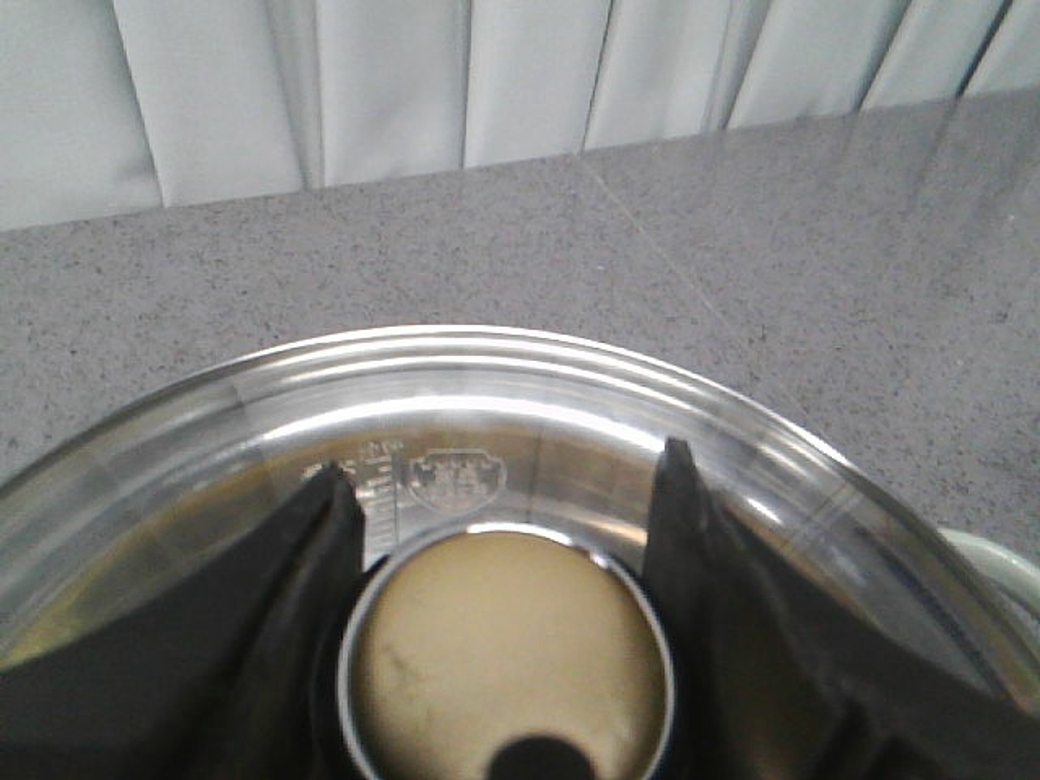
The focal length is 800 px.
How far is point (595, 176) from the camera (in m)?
0.55
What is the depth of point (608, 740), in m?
0.09
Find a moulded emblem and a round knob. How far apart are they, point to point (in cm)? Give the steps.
Moulded emblem: pixel (452, 481), depth ≈ 21.8 cm
Round knob: pixel (512, 658), depth ≈ 9.4 cm
Difference in the image plane ≈ 1.8 cm
Depth difference = 21.8 − 9.4 = 12.4 cm
Total distance = √(difference in the image plane² + depth difference²) = √(1.8² + 12.4²) = 12.5 cm
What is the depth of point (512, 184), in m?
0.54
